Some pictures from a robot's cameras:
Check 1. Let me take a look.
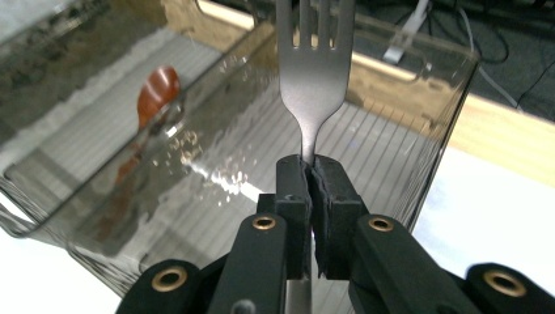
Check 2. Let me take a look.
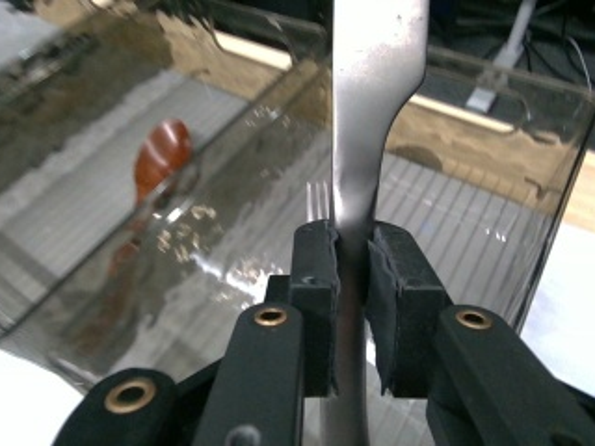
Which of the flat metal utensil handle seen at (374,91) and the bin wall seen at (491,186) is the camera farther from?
The more distant is the bin wall.
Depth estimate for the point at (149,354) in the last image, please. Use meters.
0.232 meters.
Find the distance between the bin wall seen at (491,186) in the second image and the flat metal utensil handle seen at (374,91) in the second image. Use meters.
Close to 0.221 meters.
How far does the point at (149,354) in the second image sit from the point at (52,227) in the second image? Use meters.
That's roughly 0.132 meters.
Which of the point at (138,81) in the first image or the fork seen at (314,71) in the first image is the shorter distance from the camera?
The nearer one is the fork seen at (314,71) in the first image.
